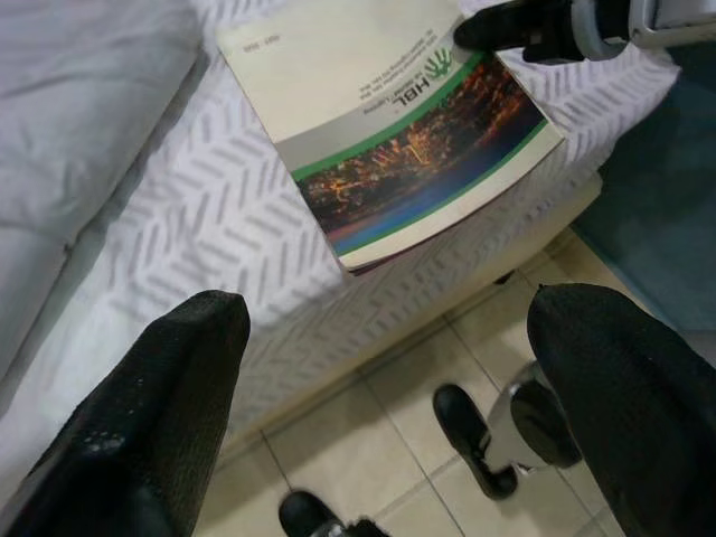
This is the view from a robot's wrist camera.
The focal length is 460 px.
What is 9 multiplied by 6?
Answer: 9 multiplied by 6 is 54.
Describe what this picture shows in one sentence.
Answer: A book or catalogue with HBL on its cover lies on a bed with a white and grey patterned sheet, with black gripper fingers in the foreground and a tiled floor below.
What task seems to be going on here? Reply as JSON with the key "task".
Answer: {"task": "handling a book or catalogue lying on a bed"}
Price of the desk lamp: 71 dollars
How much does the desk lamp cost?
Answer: 71 dollars
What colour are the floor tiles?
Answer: The floor tiles are beige.
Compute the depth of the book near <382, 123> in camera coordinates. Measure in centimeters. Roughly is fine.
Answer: Around 38 centimeters.
